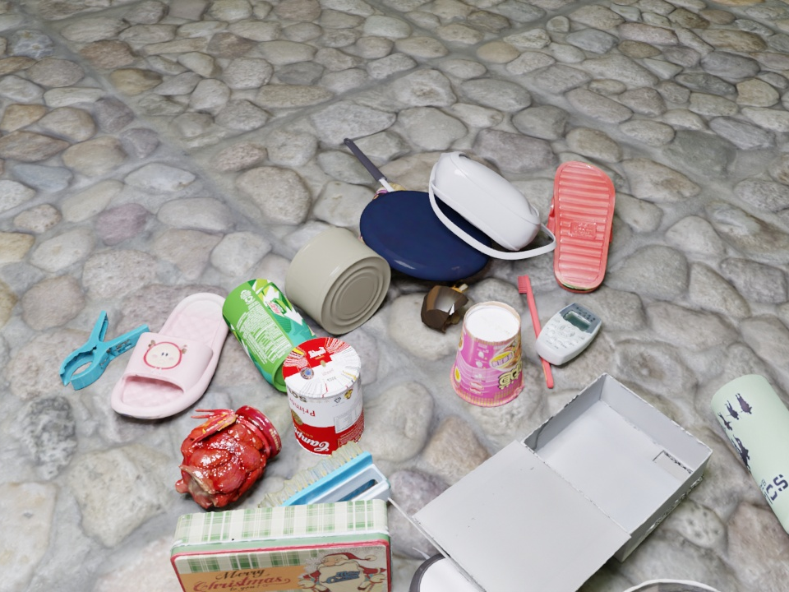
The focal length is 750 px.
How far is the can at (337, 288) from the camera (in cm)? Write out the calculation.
Edge pixels: (299, 249), (374, 314)
Physical size ≈ 13.4 cm
Size in pixels = √((374 - 299)² + (314 - 249)²) = 99 px
Distance = focal length × physical size / size in pixels = 750 × 13.4 / 99 = 101.5 cm
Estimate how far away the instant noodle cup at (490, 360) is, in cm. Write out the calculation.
Edge pixels: (486, 301), (486, 407)
Physical size ≈ 13.4 cm
Size in pixels = 407 - 301 = 106 px
Distance = focal length × physical size / size in pixels = 750 × 13.4 / 106 = 94.8 cm
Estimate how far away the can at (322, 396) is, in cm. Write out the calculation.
Edge pixels: (322, 337), (322, 455)
Physical size ≈ 13.8 cm
Size in pixels = 455 - 337 = 118 px
Distance = focal length × physical size / size in pixels = 750 × 13.8 / 118 = 87.7 cm
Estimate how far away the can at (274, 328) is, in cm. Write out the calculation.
Edge pixels: (223, 303), (286, 390)
Physical size ≈ 13.8 cm
Size in pixels = √((286 - 223)² + (390 - 303)²) = 107 px
Distance = focal length × physical size / size in pixels = 750 × 13.8 / 107 = 96.7 cm
